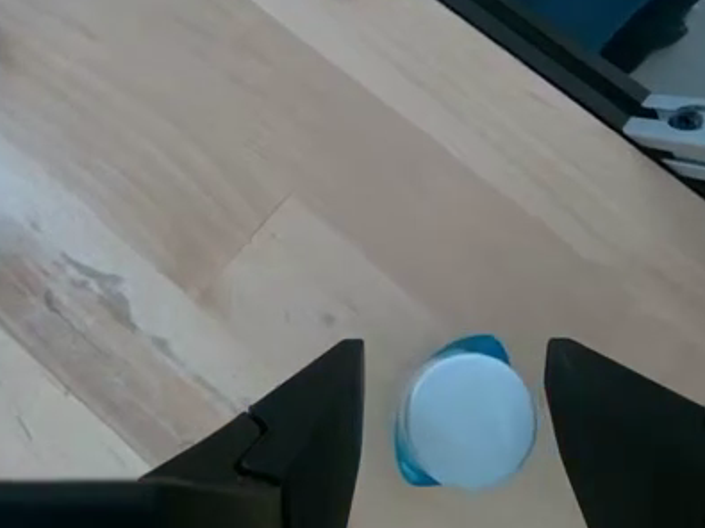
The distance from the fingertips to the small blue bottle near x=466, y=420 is 0.8 in.
